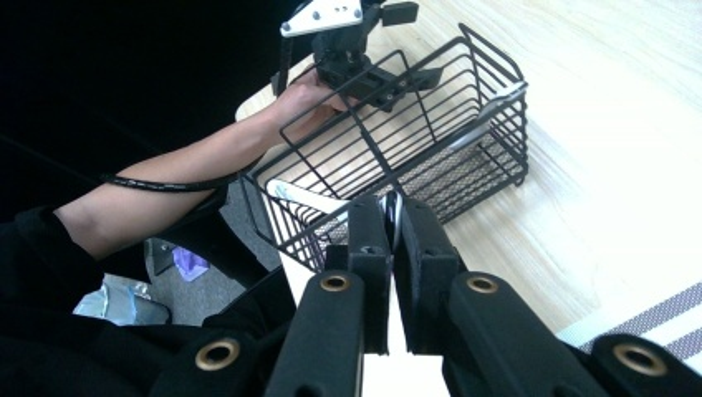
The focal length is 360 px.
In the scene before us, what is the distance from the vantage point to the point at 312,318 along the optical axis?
62 mm

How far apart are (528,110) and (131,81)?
118.1 cm

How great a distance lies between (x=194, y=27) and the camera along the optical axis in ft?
3.465

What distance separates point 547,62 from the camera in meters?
0.384

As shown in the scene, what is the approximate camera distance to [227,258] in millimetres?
615

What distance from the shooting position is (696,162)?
286 millimetres

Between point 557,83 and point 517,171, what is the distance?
11.0cm

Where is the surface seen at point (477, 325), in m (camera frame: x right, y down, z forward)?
(0.021, 0.021, 0.060)

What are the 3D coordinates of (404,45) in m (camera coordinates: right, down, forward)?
(0.074, -0.208, 0.487)

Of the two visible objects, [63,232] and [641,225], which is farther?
[63,232]

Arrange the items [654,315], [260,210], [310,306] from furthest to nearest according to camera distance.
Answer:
[260,210], [654,315], [310,306]

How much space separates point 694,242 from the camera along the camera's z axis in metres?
0.263

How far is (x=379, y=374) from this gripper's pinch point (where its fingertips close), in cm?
24.6

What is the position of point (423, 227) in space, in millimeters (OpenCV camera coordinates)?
(18, 7, 90)

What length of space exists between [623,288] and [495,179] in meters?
0.134

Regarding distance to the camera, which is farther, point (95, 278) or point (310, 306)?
point (95, 278)

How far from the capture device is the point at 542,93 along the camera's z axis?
370 mm

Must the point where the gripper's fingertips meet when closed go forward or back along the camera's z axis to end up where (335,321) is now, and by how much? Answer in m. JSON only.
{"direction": "back", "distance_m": 0.051}

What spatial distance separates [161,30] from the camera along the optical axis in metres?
1.024

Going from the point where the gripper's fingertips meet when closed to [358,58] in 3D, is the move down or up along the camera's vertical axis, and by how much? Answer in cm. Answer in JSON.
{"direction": "up", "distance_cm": 14.8}

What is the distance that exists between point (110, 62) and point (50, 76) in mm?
159

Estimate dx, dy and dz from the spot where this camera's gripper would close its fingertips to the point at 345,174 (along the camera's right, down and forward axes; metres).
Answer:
(-0.015, -0.034, 0.312)

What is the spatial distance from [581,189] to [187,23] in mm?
1112

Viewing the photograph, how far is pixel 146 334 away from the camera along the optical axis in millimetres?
421

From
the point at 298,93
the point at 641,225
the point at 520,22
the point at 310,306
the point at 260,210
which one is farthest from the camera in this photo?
the point at 260,210

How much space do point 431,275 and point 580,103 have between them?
357 mm

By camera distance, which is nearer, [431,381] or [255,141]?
[431,381]
